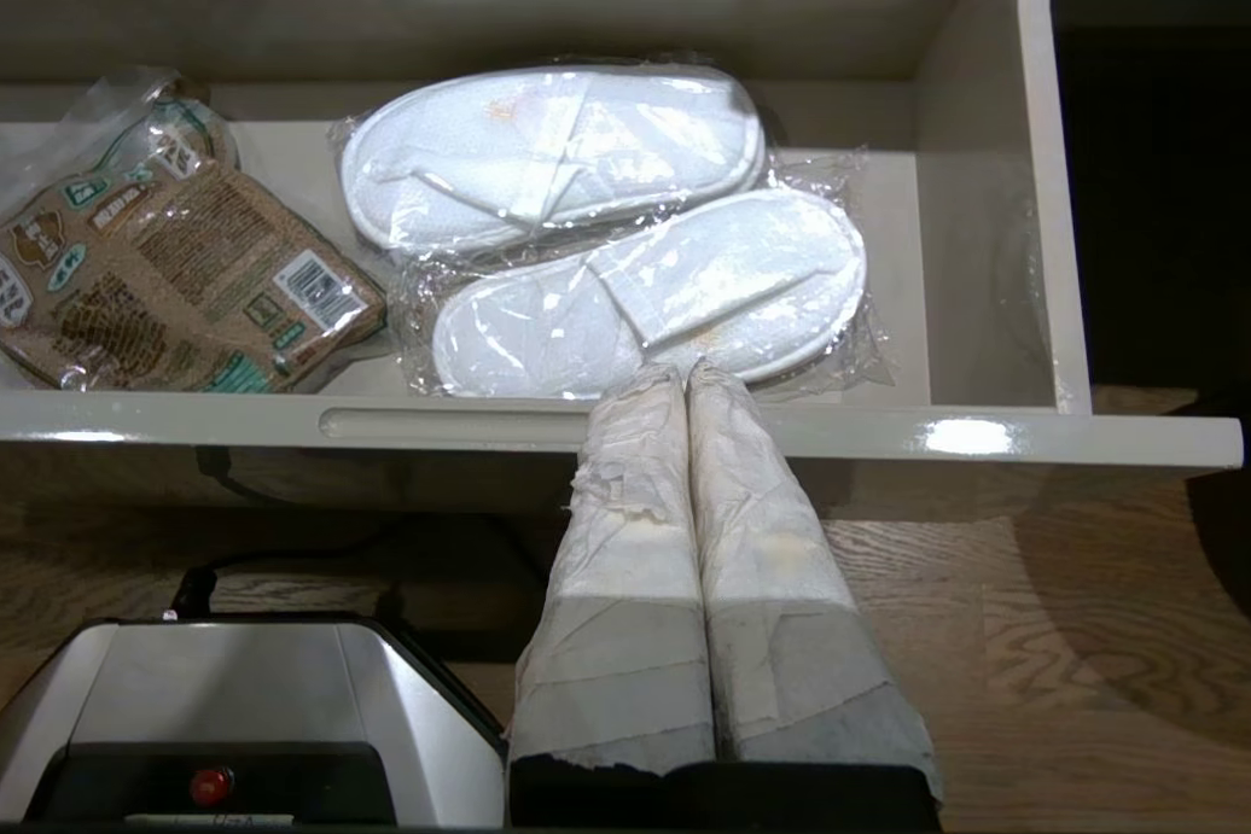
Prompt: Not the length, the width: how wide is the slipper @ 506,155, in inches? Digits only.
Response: 4.2

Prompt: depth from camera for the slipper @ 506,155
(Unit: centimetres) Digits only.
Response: 48.3

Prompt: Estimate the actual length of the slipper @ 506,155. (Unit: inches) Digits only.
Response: 10.4

